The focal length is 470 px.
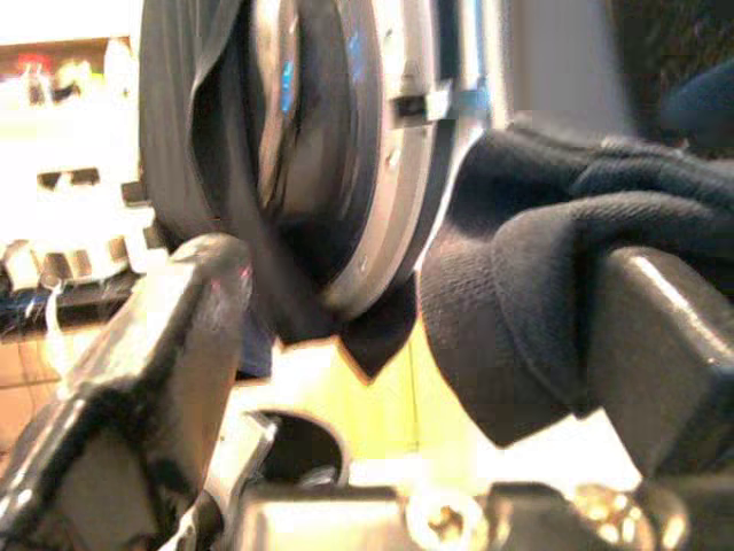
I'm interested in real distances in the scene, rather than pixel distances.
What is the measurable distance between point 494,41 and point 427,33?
37 millimetres

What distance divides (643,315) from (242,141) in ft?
0.945

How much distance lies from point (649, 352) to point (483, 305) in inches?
1.32

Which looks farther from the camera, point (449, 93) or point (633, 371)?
point (449, 93)

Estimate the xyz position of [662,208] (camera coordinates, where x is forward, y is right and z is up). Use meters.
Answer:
(0.078, 0.050, 0.011)

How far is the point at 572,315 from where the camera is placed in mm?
87

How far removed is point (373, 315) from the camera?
1.191 feet

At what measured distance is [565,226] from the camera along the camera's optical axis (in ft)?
0.267

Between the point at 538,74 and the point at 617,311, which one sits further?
the point at 538,74

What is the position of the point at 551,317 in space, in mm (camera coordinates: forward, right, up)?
(86, 34, -9)

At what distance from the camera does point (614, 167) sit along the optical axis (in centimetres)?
8.5

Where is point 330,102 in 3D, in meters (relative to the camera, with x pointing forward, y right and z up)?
(0.305, -0.024, 0.111)

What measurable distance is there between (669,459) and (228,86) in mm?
315

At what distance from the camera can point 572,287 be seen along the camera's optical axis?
85 mm

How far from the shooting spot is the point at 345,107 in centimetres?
30.3

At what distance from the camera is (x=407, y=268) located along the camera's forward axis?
0.324 metres

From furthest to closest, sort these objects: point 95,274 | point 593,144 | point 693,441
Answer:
point 95,274
point 593,144
point 693,441

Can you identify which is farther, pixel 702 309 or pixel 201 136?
pixel 201 136

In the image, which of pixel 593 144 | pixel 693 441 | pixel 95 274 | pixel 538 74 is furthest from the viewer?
pixel 95 274

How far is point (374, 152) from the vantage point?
29.9 centimetres

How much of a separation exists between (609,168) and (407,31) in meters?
0.209

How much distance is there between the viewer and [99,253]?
96.2 cm

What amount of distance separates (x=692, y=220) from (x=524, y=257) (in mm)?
27
